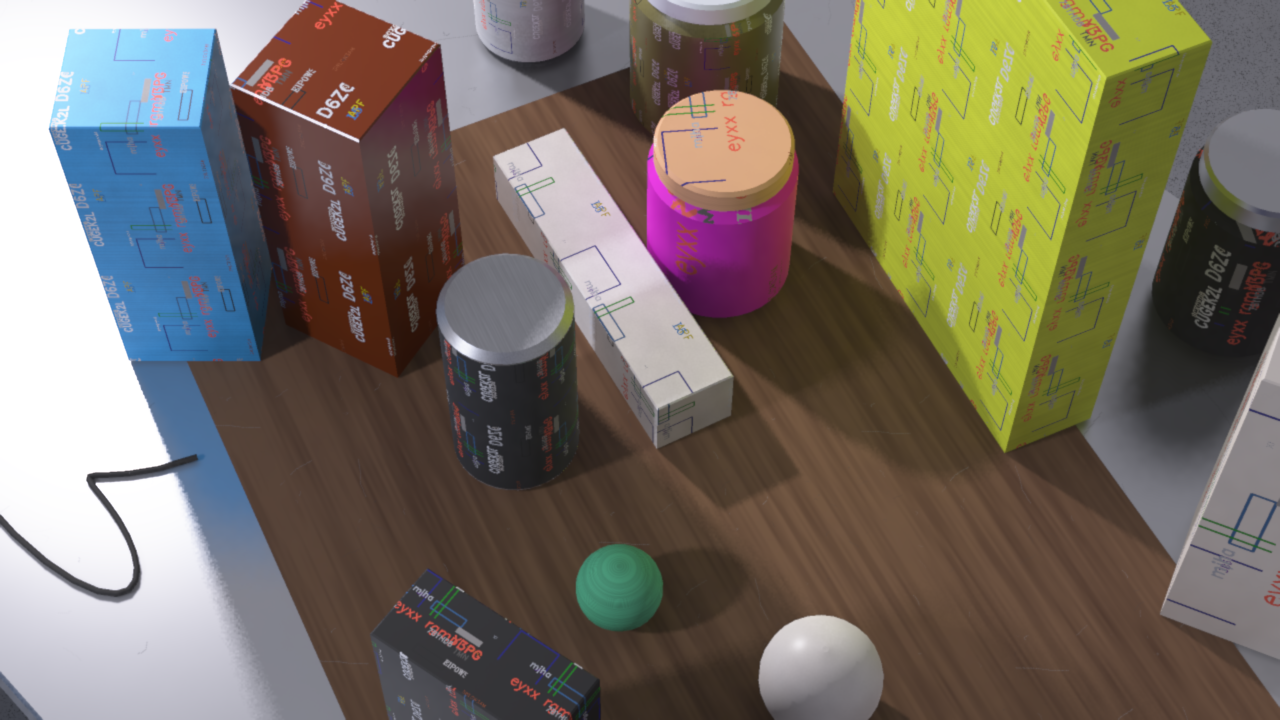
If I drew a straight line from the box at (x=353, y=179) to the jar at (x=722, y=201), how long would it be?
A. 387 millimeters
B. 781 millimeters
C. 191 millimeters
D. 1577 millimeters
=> C. 191 millimeters
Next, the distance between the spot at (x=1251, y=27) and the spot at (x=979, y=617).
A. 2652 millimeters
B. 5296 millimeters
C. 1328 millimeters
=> C. 1328 millimeters
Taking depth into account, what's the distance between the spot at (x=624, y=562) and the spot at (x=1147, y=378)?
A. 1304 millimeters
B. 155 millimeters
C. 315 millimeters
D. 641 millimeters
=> C. 315 millimeters
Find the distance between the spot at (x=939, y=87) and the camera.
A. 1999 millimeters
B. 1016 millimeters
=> B. 1016 millimeters
